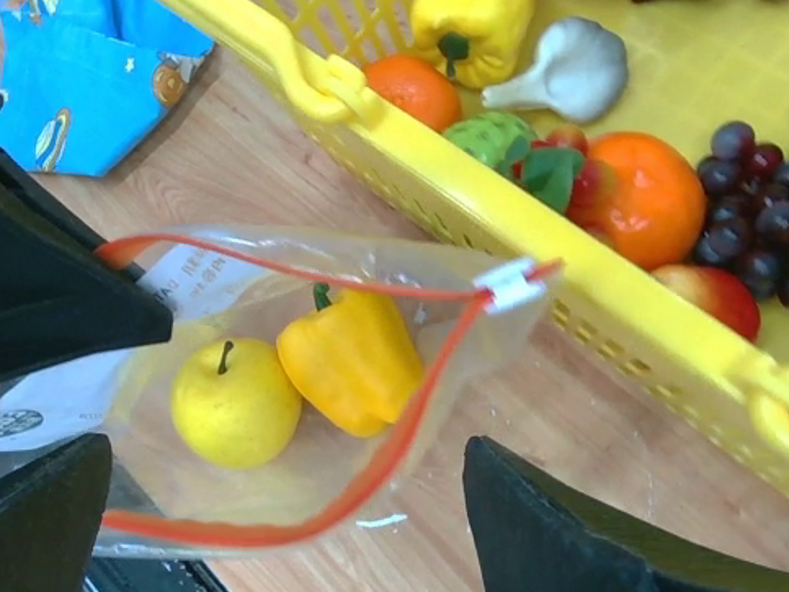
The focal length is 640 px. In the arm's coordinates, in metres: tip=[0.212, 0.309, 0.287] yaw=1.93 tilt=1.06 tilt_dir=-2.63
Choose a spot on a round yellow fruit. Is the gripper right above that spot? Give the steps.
Round yellow fruit: pixel (236, 399)
Spot straight below the gripper: (417, 472)
Gap right in the image ≈ -0.093 m
Gap up in the image ≈ 0.040 m
Image right, in the arm's axes = (cos(yaw), sin(yaw)) = (cos(1.93), sin(1.93)) = (-0.352, 0.936)
Image up, in the arm's axes = (-sin(yaw), cos(yaw)) = (-0.936, -0.352)
Move = gap right × image right + gap up × image up = -0.093 × (-0.352, 0.936) + 0.040 × (-0.936, -0.352) = (-0.005, -0.101) m
Target = tip + move = (0.212, 0.309) + (-0.005, -0.101) = (0.207, 0.208) m
Length of the move = √((-0.005)² + (-0.101)²) = 0.101 m
Lined up (within 0.02 m)? 0.101 ≥ 0.02, so no
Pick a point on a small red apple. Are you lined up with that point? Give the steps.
Small red apple: pixel (714, 291)
Spot straight below the gripper: (417, 472)
Gap right in the image ≈ 0.157 m
Gap up in the image ≈ 0.085 m
Image right, in the arm's axes = (cos(yaw), sin(yaw)) = (cos(1.93), sin(1.93)) = (-0.352, 0.936)
Image up, in the arm's axes = (-sin(yaw), cos(yaw)) = (-0.936, -0.352)
Move = gap right × image right + gap up × image up = 0.157 × (-0.352, 0.936) + 0.085 × (-0.936, -0.352) = (-0.135, 0.117) m
Target = tip + move = (0.212, 0.309) + (-0.135, 0.117) = (0.077, 0.426) m
Length of the move = √((-0.135)² + 0.117²) = 0.179 m
Lined up (within 0.02 m)? 0.179 ≥ 0.02, so no
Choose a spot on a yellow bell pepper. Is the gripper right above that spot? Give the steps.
Yellow bell pepper: pixel (468, 23)
Spot straight below the gripper: (417, 472)
Gap right in the image ≈ 0.047 m
Gap up in the image ≈ 0.255 m
Image right, in the arm's axes = (cos(yaw), sin(yaw)) = (cos(1.93), sin(1.93)) = (-0.352, 0.936)
Image up, in the arm's axes = (-sin(yaw), cos(yaw)) = (-0.936, -0.352)
Move = gap right × image right + gap up × image up = 0.047 × (-0.352, 0.936) + 0.255 × (-0.936, -0.352) = (-0.255, -0.046) m
Target = tip + move = (0.212, 0.309) + (-0.255, -0.046) = (-0.043, 0.263) m
Length of the move = √((-0.255)² + (-0.046)²) = 0.259 m
Lined up (within 0.02 m)? 0.259 ≥ 0.02, so no
